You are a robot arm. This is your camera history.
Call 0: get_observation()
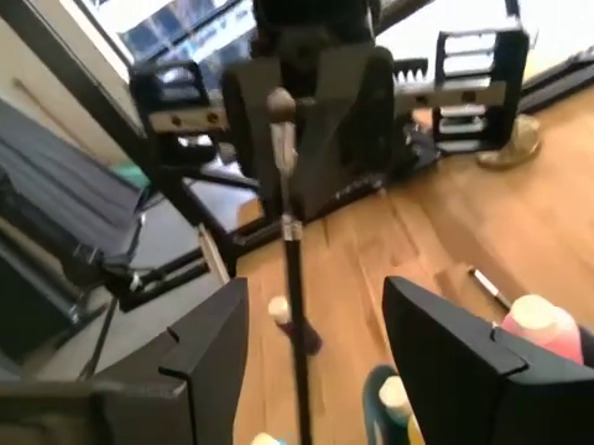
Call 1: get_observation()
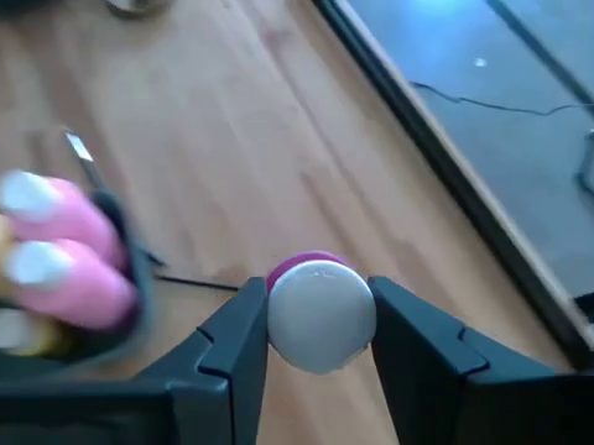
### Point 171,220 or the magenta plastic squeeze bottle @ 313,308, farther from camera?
point 171,220

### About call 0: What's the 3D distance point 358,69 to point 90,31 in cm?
369.4

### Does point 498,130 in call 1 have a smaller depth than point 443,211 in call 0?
No.

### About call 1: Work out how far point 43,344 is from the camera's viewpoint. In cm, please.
28.9

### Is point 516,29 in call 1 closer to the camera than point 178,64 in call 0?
No.

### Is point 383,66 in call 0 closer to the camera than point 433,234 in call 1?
Yes.

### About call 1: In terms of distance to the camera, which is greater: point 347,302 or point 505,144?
point 505,144

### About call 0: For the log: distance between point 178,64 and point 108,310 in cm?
271.8

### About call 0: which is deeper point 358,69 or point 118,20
point 118,20

